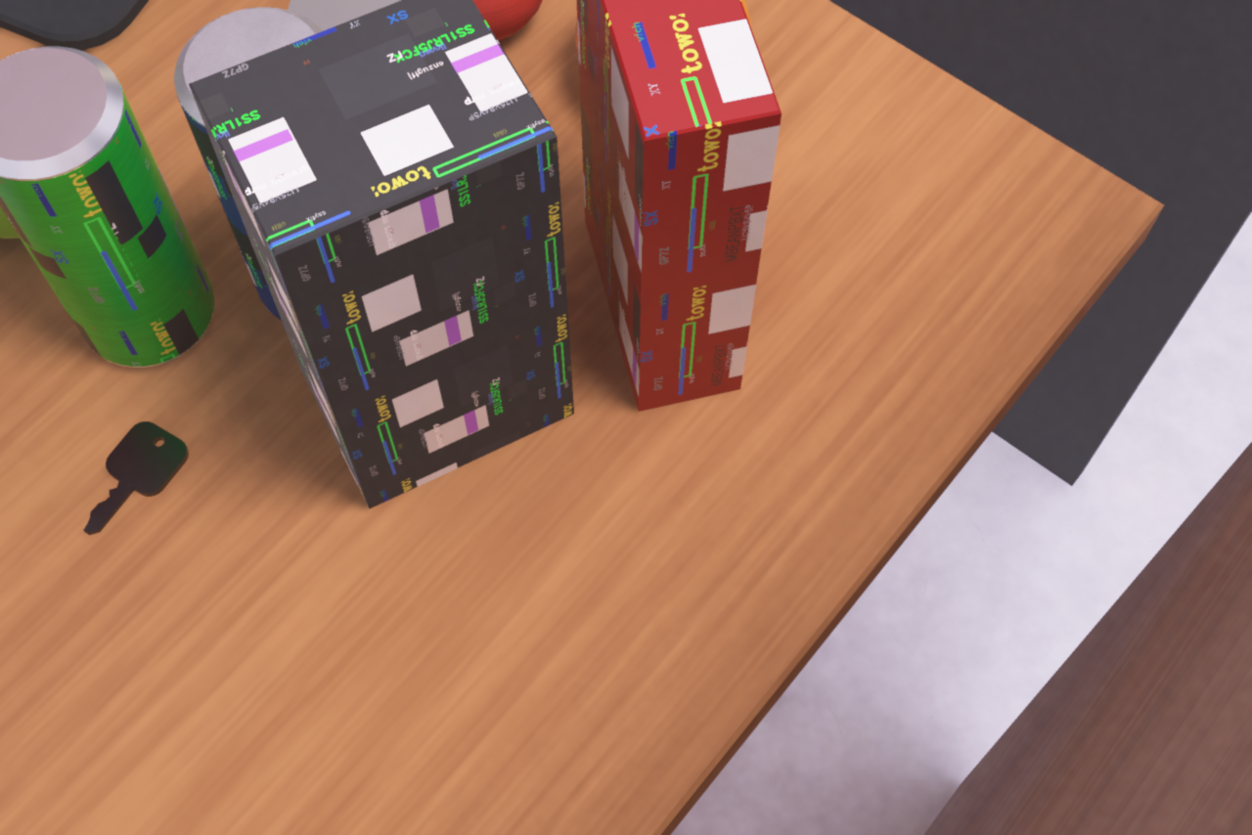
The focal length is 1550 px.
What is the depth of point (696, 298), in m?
0.529
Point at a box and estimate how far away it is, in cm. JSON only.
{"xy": [404, 234], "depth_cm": 44.1}
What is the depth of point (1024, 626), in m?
1.430
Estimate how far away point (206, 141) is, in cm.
50.6
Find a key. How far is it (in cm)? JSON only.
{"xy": [139, 469], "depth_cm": 58.3}
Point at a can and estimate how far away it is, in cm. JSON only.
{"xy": [98, 208], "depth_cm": 51.1}
